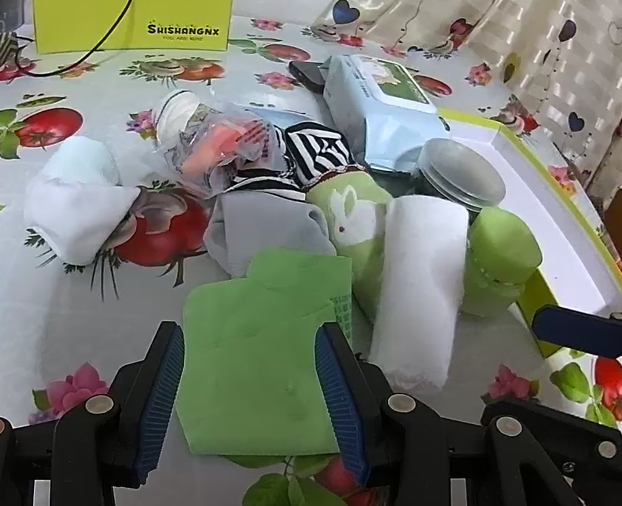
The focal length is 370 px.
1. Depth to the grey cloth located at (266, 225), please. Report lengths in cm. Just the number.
18.9
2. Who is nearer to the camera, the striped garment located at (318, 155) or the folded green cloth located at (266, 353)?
folded green cloth
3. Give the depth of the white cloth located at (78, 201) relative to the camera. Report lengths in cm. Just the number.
17.2
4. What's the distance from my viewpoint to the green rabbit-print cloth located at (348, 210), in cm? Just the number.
22.4
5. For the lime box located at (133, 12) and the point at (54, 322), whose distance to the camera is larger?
lime box located at (133, 12)
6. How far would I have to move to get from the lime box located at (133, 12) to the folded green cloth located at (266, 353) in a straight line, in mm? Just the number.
445
